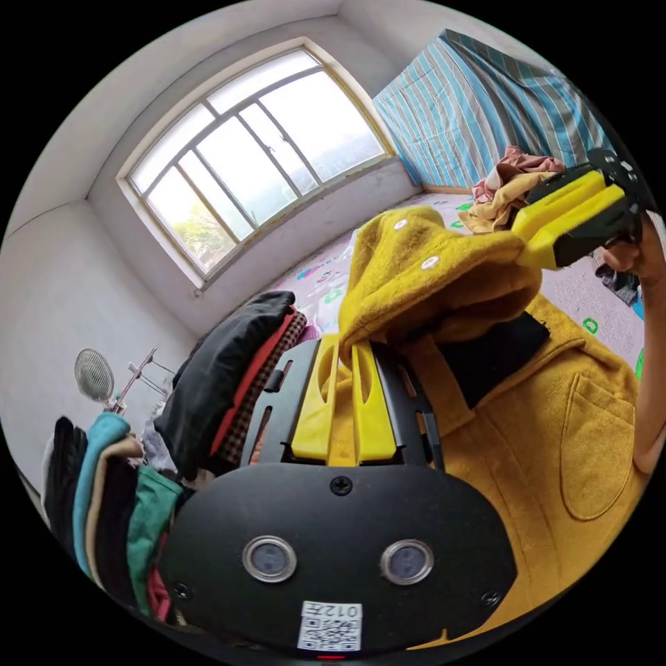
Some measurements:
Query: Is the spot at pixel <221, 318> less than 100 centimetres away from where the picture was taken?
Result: No.
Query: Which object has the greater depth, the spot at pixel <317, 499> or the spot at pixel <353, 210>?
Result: Comparing the spot at pixel <317, 499> with the spot at pixel <353, 210>, the object at greater depth is the spot at pixel <353, 210>.
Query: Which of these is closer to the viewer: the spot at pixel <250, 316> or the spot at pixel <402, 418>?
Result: Of the spot at pixel <250, 316> and the spot at pixel <402, 418>, nearest the camera position is the spot at pixel <402, 418>.
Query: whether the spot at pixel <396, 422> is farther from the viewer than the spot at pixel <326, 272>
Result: No.
